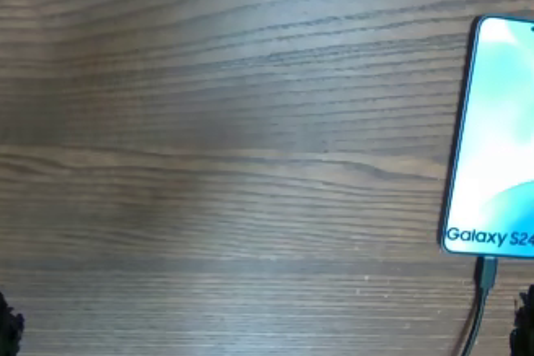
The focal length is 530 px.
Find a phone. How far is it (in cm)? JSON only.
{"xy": [525, 51], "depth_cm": 33.6}
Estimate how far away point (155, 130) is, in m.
0.33
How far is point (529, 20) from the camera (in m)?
0.34
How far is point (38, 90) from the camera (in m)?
0.32
